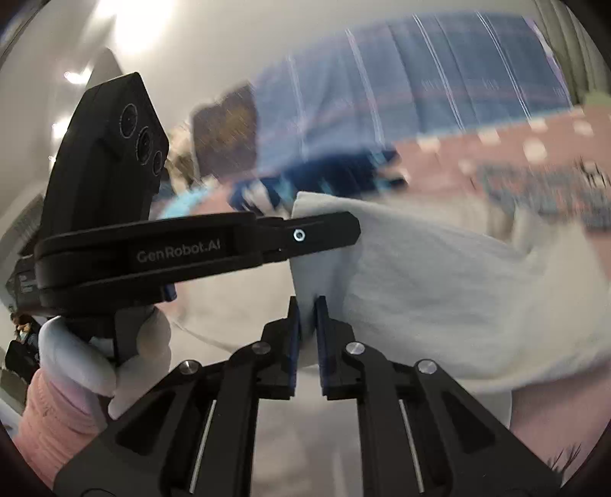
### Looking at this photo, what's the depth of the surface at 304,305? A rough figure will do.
113 millimetres

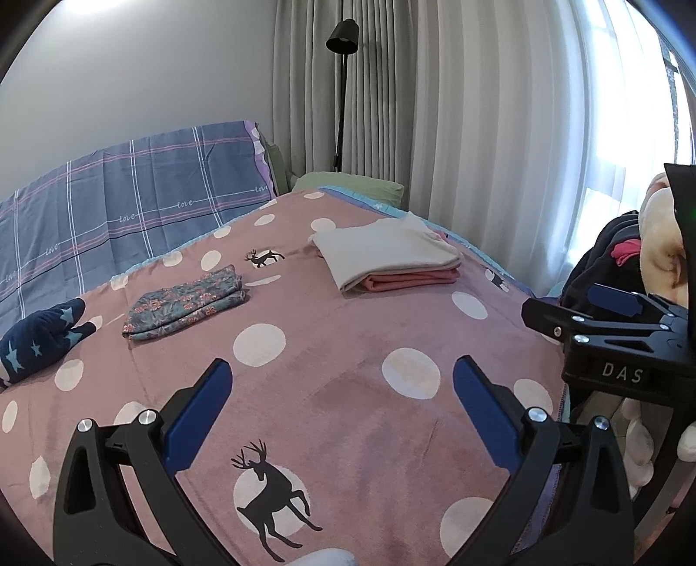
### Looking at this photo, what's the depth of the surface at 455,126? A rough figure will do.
854 millimetres

